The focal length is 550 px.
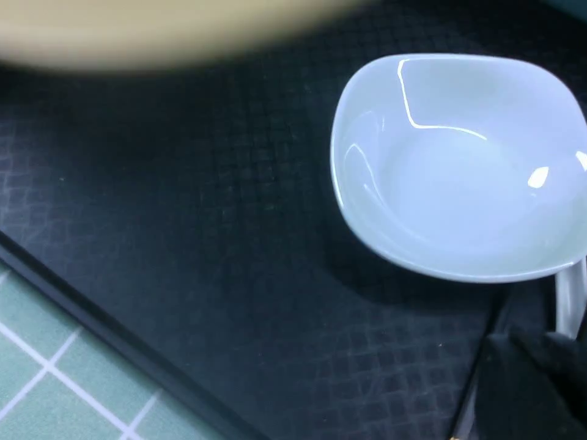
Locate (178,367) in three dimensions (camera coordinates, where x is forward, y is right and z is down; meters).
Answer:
(0.252, -0.051, 0.067)

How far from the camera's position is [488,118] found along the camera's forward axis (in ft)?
0.978

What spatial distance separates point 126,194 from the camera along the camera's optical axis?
29.3cm

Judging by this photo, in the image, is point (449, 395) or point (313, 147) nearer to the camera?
point (449, 395)

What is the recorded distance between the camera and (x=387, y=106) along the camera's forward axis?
11.63 inches

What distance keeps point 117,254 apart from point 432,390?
163 mm

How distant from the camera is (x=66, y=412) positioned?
0.246 m

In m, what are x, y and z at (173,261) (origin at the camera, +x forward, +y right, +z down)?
(0.275, -0.058, 0.021)

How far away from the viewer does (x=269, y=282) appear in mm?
270

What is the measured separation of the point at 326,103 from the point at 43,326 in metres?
0.186

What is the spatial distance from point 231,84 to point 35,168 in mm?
115

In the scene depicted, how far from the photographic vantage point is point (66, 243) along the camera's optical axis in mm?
281

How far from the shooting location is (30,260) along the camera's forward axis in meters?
0.277

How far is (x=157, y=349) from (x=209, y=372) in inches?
1.05

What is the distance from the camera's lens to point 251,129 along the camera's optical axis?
0.311 m

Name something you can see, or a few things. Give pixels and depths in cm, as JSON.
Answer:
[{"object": "spoon handle", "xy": [569, 294], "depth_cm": 26.1}]
